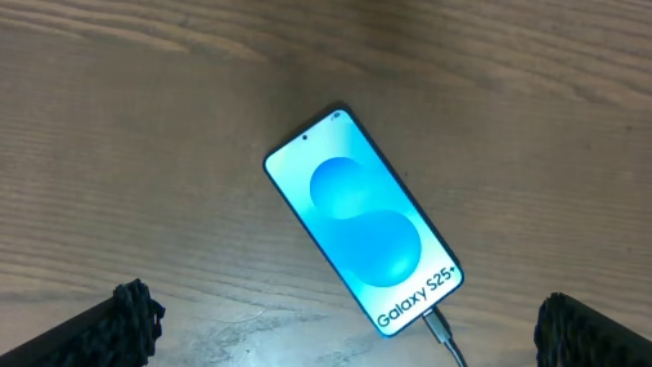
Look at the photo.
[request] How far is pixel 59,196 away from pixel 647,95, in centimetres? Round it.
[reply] 46 centimetres
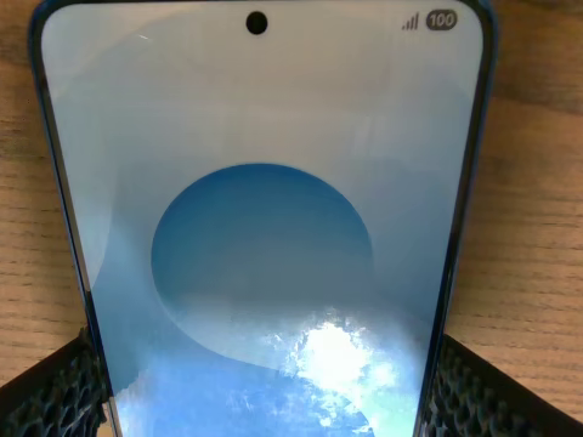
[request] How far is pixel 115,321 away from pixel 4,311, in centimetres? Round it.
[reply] 3 centimetres
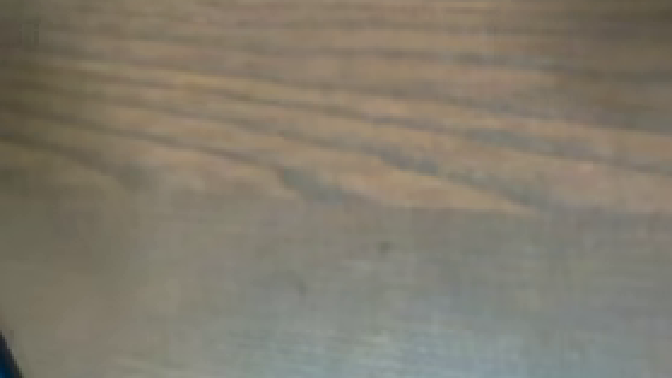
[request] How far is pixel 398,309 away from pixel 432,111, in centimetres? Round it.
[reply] 8 centimetres
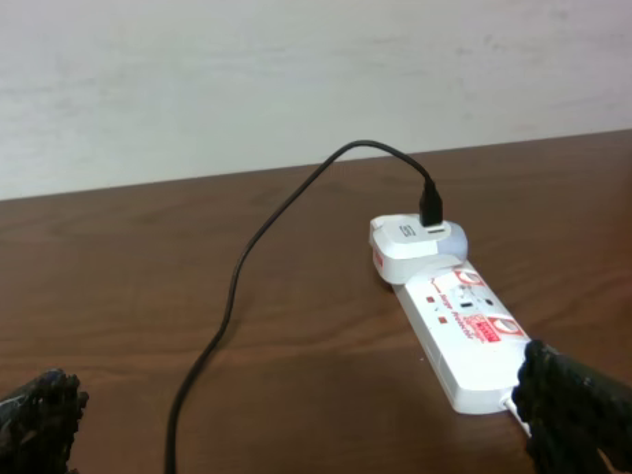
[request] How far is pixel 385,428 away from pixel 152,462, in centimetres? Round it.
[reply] 14 centimetres
